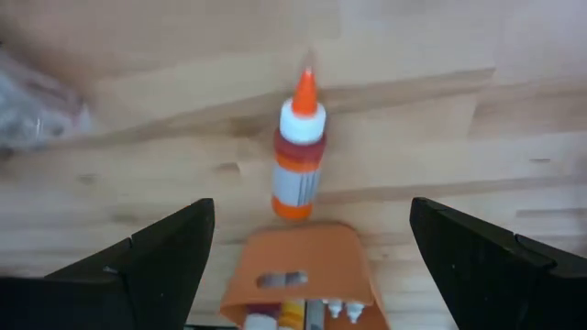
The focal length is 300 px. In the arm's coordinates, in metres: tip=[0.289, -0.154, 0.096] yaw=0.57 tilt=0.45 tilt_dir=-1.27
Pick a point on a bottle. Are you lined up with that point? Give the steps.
Bottle: pixel (300, 137)
Spot straight below the gripper: (332, 72)
Offset right in the picture ≈ -0.016 m
Offset up in the picture ≈ -0.027 m
Picture right, in the arm's axes = (cos(yaw), sin(yaw)) = (cos(0.57), sin(0.57)) = (0.842, 0.540)
Picture up, in the arm's axes = (-sin(yaw), cos(yaw)) = (-0.540, 0.842)
Move = offset right × picture right + offset up × picture up = -0.016 × (0.842, 0.540) + (-0.027) × (-0.540, 0.842) = (0.001, -0.031) m
Target = tip + move = (0.289, -0.154) + (0.001, -0.031) = (0.290, -0.185) m
Length of the move = √(0.001² + (-0.031)²) = 0.031 m
Lined up (within 0.02 m)? 0.031 ≥ 0.02, so no
